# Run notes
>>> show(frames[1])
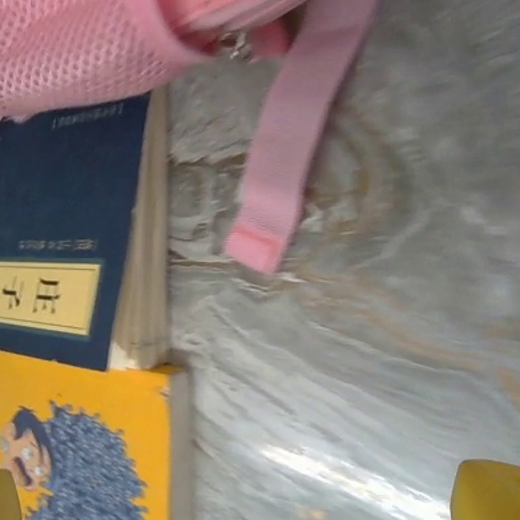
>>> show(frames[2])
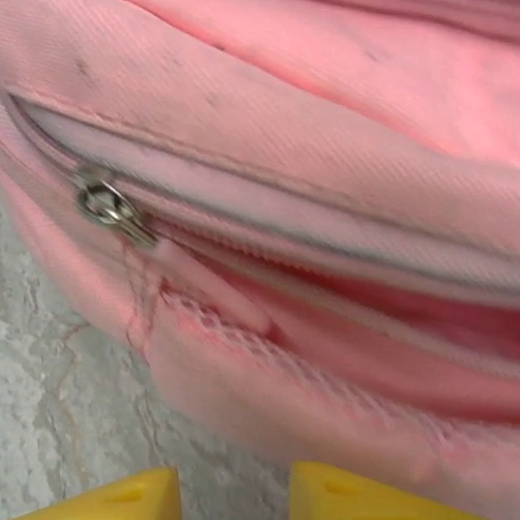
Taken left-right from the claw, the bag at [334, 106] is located 1.4 centimetres right.
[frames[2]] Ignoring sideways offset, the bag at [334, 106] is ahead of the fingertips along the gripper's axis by 0.8 centimetres.
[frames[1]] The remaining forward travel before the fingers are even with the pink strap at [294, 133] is 12.6 centimetres.
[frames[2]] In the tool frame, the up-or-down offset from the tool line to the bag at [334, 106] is 6.4 centimetres up.
